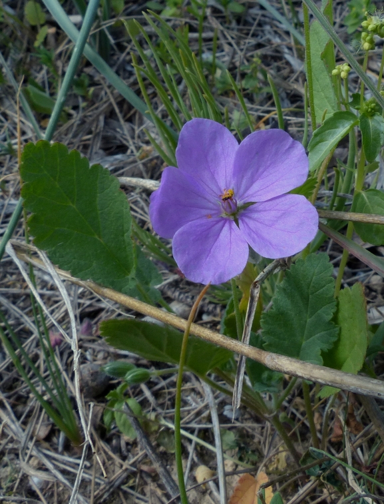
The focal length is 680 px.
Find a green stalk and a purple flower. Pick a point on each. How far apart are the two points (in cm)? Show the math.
Green stalk: at (309, 66), depth ≈ 13.4 cm
Purple flower: at (231, 200), depth ≈ 13.8 cm
Offset across the image ≈ 3.0 cm
Depth offset = 13.8 - 13.4 = 0.4 cm
Straight-line distance = √(offset across the image² + depth offset²) = √(3.0² + 0.4²) = 3.0 cm
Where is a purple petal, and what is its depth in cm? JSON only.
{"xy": [207, 154], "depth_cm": 13.6}
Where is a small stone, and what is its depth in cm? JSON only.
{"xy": [92, 380], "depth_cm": 18.1}
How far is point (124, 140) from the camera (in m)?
0.233
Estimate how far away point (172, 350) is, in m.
0.136
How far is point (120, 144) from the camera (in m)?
0.234
